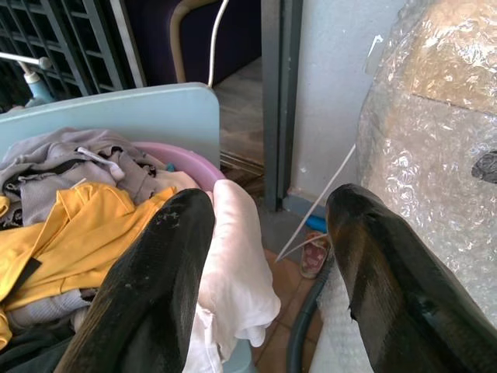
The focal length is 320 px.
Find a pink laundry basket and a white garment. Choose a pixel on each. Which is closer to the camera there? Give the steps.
Pink laundry basket: at (182, 159), depth ≈ 46.5 cm
White garment: at (238, 263), depth ≈ 33.4 cm
Comparison: 33.4 < 46.5
Closer: white garment
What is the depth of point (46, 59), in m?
1.09
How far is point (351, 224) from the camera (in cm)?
8.4
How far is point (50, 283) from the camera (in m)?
0.28
